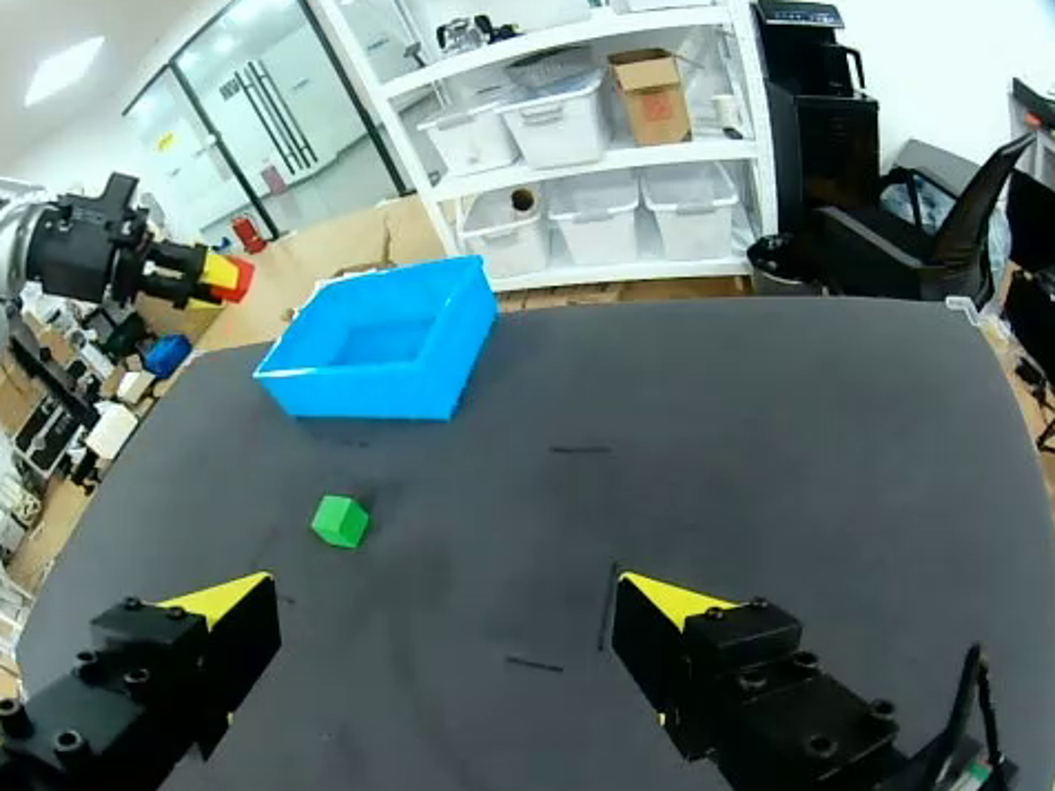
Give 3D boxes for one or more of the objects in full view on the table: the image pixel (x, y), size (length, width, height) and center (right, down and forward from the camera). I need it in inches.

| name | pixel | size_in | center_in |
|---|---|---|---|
| green cube | [340, 521] | [1.4, 1.3, 1.1] | [-5.6, 4.0, 13.3] |

